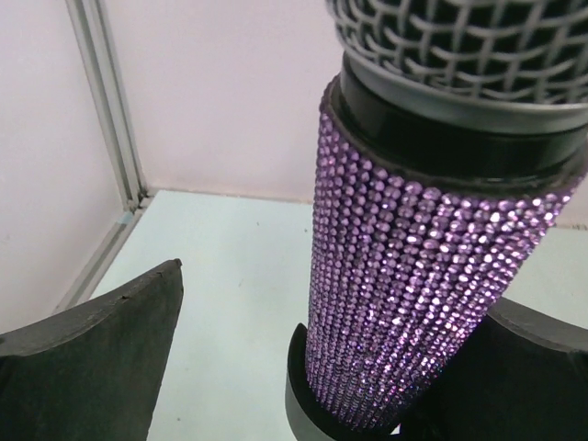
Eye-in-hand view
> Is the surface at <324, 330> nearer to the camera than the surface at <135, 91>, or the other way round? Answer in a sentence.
For the surface at <135, 91> versus the surface at <324, 330>, closer to the camera is the surface at <324, 330>.
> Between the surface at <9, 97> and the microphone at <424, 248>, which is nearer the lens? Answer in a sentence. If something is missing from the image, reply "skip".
Between the microphone at <424, 248> and the surface at <9, 97>, the one closer to the camera is the microphone at <424, 248>.
